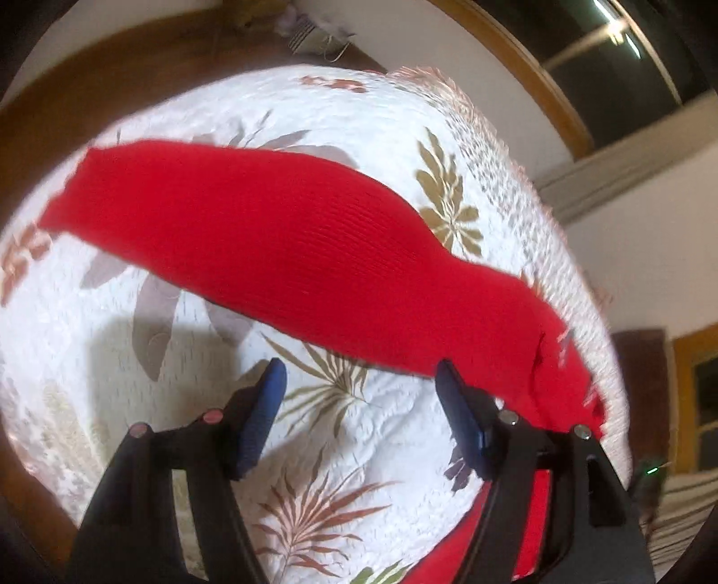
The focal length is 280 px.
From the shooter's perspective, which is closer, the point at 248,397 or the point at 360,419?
the point at 248,397

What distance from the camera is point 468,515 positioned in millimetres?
182

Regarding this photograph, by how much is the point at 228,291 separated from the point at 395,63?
2.07 meters

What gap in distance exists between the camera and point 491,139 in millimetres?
988

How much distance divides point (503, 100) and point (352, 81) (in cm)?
169.7

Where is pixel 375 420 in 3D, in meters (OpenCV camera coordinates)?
(0.010, 0.083, 0.170)

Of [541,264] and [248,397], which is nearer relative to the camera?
[248,397]

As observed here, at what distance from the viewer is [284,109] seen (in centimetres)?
18.1

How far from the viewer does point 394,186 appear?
190 mm

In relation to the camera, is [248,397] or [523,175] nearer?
[248,397]

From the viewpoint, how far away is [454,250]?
0.860 ft

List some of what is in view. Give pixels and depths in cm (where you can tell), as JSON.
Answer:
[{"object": "window", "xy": [619, 59]}, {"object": "red sleeve", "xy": [269, 234]}, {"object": "white quilted bedspread", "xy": [313, 449], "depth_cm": 14.2}, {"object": "wooden headboard", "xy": [112, 76]}]

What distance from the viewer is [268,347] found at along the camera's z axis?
0.13 m

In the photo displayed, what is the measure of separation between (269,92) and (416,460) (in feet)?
1.09

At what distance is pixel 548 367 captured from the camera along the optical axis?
311 millimetres

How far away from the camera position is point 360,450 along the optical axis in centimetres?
15.8

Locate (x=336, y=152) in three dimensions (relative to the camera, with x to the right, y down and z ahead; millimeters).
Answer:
(-17, -100, 175)
